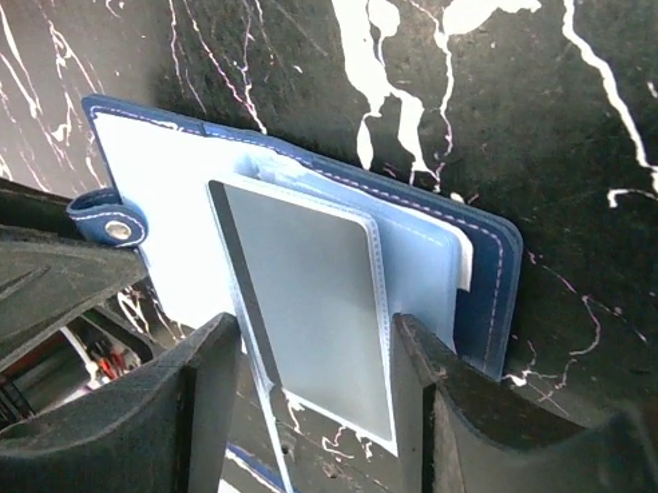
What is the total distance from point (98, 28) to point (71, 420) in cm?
15.9

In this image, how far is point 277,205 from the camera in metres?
0.16

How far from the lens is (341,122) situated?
14.3 cm

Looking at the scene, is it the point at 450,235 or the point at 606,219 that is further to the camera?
the point at 450,235

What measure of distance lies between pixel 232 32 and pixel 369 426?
130 mm

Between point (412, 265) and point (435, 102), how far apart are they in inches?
1.58

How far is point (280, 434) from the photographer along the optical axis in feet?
0.94

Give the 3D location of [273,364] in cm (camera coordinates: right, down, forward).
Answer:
(-2.0, 4.3, 21.2)

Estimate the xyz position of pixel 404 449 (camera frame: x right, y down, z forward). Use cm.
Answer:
(1.6, 4.4, 12.3)

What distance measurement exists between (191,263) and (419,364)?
0.13 metres

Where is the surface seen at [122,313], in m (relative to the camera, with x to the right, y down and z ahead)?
(-0.128, 0.042, 0.360)

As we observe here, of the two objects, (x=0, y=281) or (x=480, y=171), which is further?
(x=0, y=281)

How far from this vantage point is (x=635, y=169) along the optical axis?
0.10 metres

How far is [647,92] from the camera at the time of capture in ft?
0.30

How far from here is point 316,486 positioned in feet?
0.95

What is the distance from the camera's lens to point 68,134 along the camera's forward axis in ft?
0.86

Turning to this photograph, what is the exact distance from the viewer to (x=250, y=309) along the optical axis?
200mm

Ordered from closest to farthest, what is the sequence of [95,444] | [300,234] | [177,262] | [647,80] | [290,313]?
[95,444], [647,80], [300,234], [290,313], [177,262]

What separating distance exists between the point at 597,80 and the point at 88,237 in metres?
0.18

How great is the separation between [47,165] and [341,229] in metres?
0.22

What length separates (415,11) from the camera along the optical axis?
0.11 meters

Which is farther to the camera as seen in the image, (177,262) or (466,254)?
(177,262)

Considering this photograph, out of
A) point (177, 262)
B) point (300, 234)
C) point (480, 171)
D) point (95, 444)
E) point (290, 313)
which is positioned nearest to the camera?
point (95, 444)
